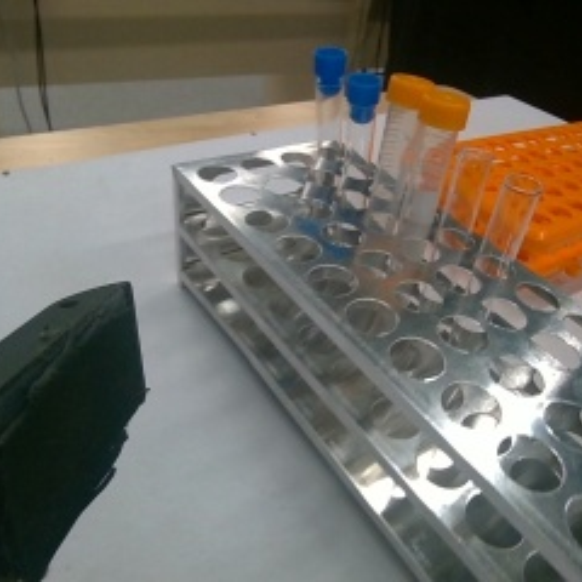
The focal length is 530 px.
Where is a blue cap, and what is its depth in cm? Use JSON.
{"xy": [364, 90], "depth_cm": 23.9}
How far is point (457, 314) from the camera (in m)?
0.194
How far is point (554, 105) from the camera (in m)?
1.303
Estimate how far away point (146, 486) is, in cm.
19.8
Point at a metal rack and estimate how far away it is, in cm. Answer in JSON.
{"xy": [464, 391], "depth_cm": 16.3}
